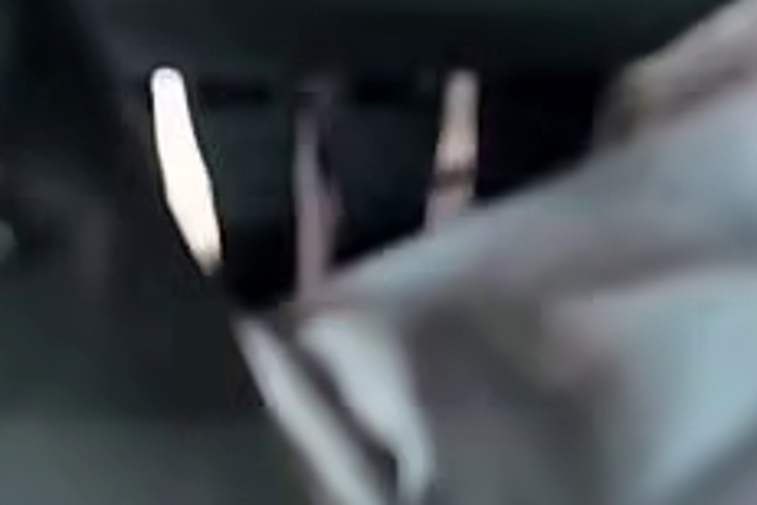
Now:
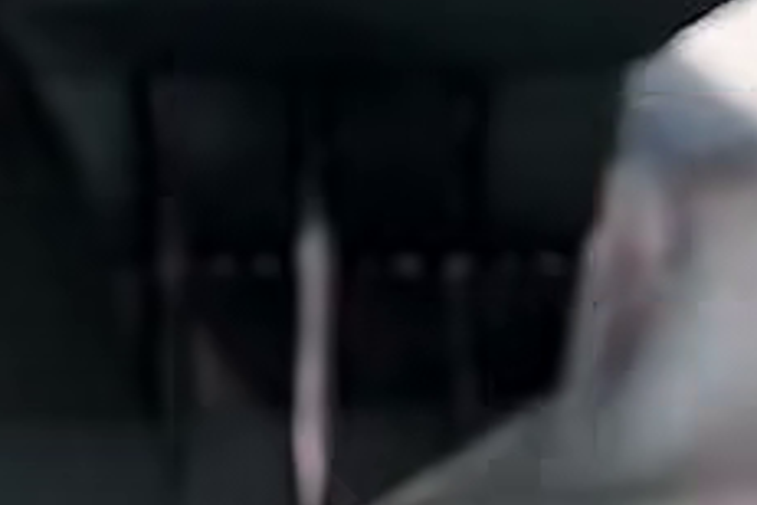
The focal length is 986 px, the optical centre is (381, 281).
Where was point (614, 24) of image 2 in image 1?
on the gripper
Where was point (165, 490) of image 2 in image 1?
on the gripper
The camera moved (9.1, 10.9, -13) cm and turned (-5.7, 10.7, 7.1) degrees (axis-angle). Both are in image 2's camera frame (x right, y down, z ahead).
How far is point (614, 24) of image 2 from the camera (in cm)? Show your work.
Same point in image 1: it moves with the camera, so can't triangulate
Depth ≈ 7.0 cm
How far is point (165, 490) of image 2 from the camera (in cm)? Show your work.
Same point in image 1: it moves with the camera, so can't triangulate
Depth ≈ 6.7 cm
